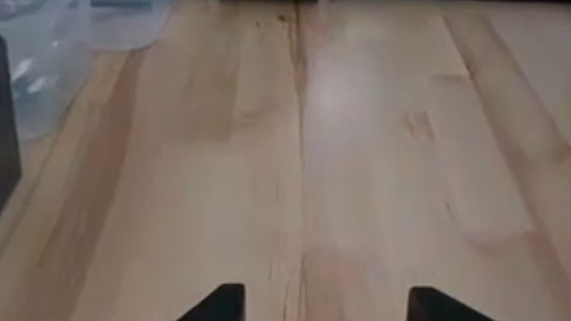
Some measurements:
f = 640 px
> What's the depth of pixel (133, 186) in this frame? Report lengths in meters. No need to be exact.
0.38 meters
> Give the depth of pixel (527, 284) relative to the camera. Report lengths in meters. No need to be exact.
0.33 meters
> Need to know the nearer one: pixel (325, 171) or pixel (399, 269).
pixel (399, 269)
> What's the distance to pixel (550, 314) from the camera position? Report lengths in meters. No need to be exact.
0.31 meters
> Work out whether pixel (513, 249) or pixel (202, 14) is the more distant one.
pixel (202, 14)
